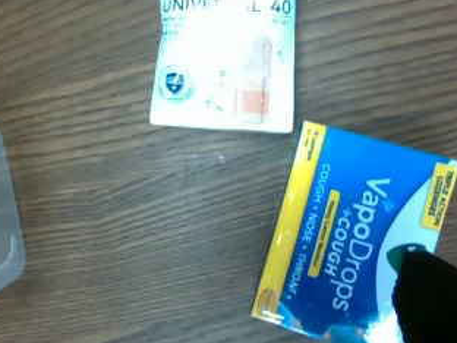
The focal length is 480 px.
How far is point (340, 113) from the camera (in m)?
0.282
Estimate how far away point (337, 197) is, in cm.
25.2
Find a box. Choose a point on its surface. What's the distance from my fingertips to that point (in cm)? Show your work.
Where the fingertips would meet: pixel (161, 278), depth ≈ 9.5 cm
Box: pixel (369, 186), depth ≈ 24.8 cm
Ahead = object depth − fingertip depth = 24.8 − 9.5 = 15.3 cm
Right of the fingertips ≈ 10.9 cm
Down from the fingertips ≈ 0.9 cm
Straight-line distance = √(ahead² + right² + down²) = √(15.3² + 10.9² + 0.9²) = 18.8 cm
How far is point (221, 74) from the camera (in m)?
0.259
